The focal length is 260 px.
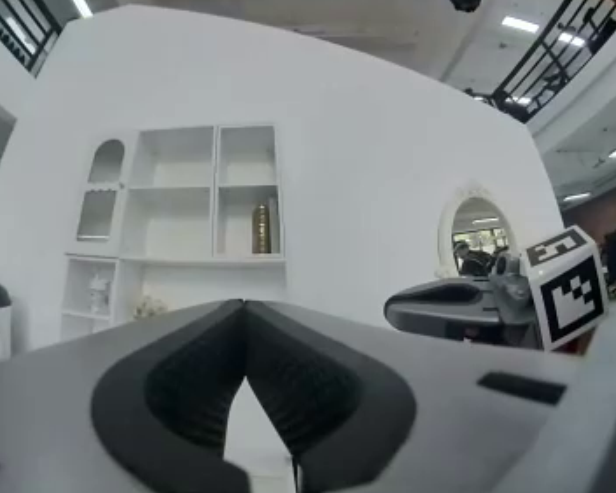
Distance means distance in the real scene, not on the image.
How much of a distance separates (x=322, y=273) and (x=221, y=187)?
62.9 centimetres

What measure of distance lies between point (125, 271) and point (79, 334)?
432 millimetres

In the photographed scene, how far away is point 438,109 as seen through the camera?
1618 mm

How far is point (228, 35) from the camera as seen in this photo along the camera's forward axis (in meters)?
1.508

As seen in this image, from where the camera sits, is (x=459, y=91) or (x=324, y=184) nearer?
(x=324, y=184)

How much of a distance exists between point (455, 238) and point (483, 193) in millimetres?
335

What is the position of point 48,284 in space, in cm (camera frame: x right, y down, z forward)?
(-141.4, 31.7, 108.5)

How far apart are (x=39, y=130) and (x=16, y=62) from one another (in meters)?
0.738

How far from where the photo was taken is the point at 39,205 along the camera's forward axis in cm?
112.5

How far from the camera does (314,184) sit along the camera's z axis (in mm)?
1389

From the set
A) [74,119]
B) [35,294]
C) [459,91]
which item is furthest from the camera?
[459,91]

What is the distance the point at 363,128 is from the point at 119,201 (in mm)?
1387

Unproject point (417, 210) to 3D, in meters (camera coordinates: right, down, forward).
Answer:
(0.599, -0.175, 1.452)

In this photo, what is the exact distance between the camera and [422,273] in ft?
4.588

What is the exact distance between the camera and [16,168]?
44.17 inches

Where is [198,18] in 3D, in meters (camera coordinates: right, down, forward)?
(-0.831, -1.864, 1.514)

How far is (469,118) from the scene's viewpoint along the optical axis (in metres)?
1.649

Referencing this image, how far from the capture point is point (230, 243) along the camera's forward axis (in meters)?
1.267

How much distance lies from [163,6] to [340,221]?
5.741 metres

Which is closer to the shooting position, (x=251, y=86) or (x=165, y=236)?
(x=165, y=236)

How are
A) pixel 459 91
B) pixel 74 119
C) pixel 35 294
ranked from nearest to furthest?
1. pixel 35 294
2. pixel 74 119
3. pixel 459 91

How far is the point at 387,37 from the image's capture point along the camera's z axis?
507.7 centimetres

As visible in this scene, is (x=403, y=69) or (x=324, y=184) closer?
(x=324, y=184)
